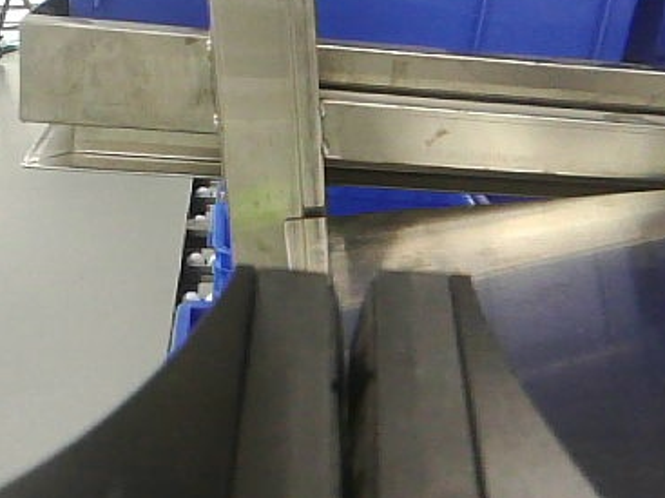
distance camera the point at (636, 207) About 55.3 cm.
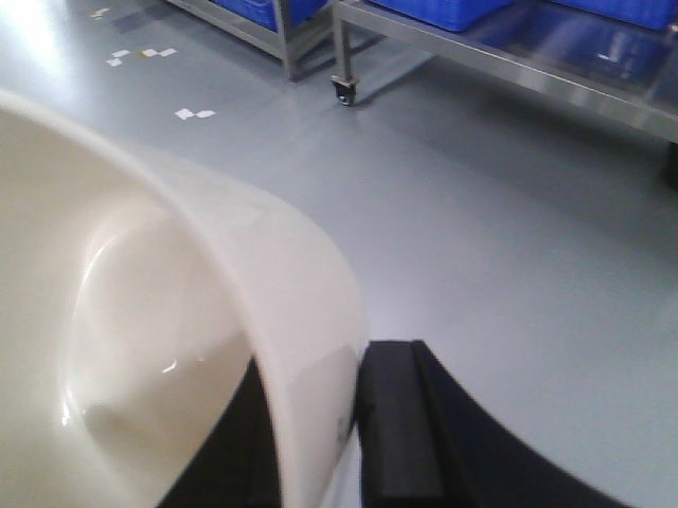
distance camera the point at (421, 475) About 8.4 cm.
